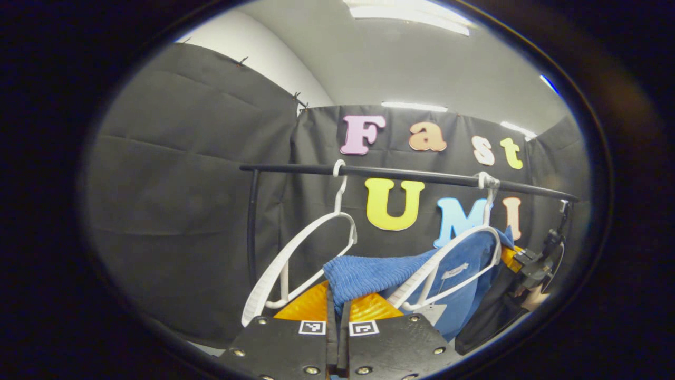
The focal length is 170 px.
Taking depth into account, the point at <273, 155> and the black rail at <411, 176> are 0.971 metres apart.
The picture puts the black rail at <411, 176> at a depth of 0.248 metres.
The point at <372, 172> sits 0.269 metres from the camera.
Behind the point at <230, 260>, at a greater camera distance, sits the point at <437, 218>, by 0.184 metres.
The point at <359, 191> appears at a camera distance of 0.999 metres.
Seen from the camera, the point at <392, 203> lies at a depth of 0.951 metres.
